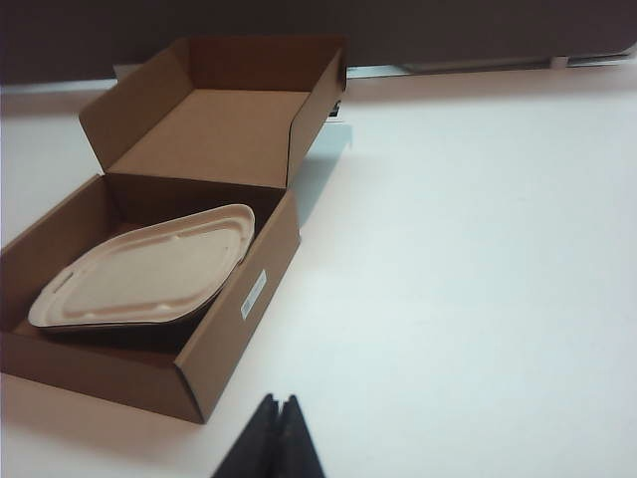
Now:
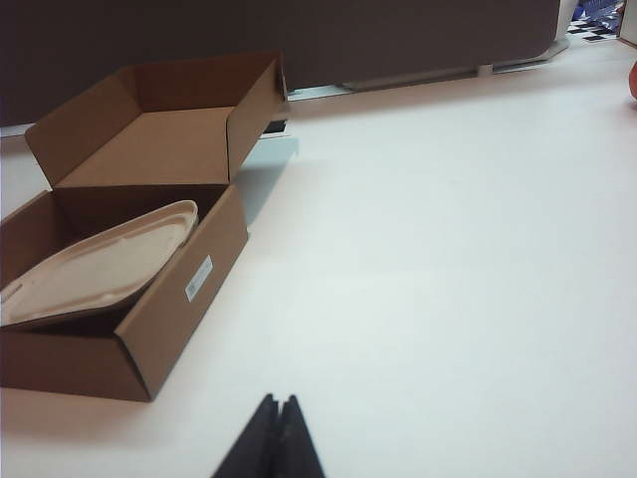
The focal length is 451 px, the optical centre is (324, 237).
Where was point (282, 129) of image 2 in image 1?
[335, 114]
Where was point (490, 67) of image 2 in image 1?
[565, 59]
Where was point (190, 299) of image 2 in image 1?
[244, 317]
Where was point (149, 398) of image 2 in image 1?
[202, 421]
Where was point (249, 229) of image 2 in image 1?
[300, 232]
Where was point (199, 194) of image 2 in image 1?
[255, 196]
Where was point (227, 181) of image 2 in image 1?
[284, 186]
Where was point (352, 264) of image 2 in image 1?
[409, 288]
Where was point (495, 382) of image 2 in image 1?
[560, 453]
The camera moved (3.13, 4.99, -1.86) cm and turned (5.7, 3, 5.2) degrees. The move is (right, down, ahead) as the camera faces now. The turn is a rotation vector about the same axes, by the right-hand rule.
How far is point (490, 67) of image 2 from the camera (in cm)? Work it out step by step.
Same point in image 1: (565, 59)
Lens distortion: small
Without the rotation = (565, 59) rotated by (-5.7, -3, -5.2) degrees = (514, 94)
Shift in y = 94 - 67 = 27 px
Pixels from centre = 94 - 237 = -143 px
Depth = (focal length * move down - pixels from centre * move ahead) / shift = (451 * 4.99 - (-143) * (-1.86)) / 27 = (2250.49 - 265.98) / 27 = 1984.51 / 27 = 73.5 cm
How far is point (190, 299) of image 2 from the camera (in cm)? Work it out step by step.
Same point in image 1: (244, 317)
Lens distortion: small
Without the rotation = (244, 317) rotated by (-5.7, -3, -5.2) degrees = (227, 374)
Shift in y = 374 - 299 = 75 px
Pixels from centre = 374 - 237 = 137 px
Depth = (focal length * move down - pixels from centre * move ahead) / shift = (451 * 4.99 - 137 * (-1.86)) / 75 = (2250.49 - (-254.82)) / 75 = 2505.31 / 75 = 33.4 cm
